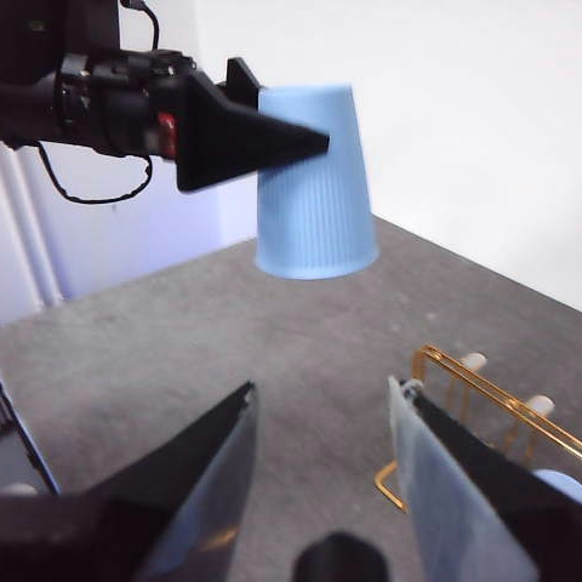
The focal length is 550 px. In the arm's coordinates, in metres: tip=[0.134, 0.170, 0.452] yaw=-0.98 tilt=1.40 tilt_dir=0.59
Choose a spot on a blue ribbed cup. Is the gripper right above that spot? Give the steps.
Blue ribbed cup: pixel (317, 224)
Where the gripper would land: (327, 567)
Offset right in the picture ≈ -0.008 m
Offset up in the picture ≈ 0.198 m
Picture right, in the arm's axes = (cos(yaw), sin(yaw)) = (cos(-0.98), sin(-0.98)) = (0.557, -0.830)
Picture up, in the arm's axes = (-sin(yaw), cos(yaw)) = (0.830, 0.557)
Move = offset right · picture right + offset up · picture up = -0.008 · (0.557, -0.830) + 0.198 · (0.830, 0.557) = (0.160, 0.117) m
Goal = tip + move = (0.134, 0.170) + (0.160, 0.117) = (0.294, 0.287) m
Length of the move = √(0.160² + 0.117²) = 0.198 m
Lined up (within 0.02 m)? 0.198 ≥ 0.02, so no
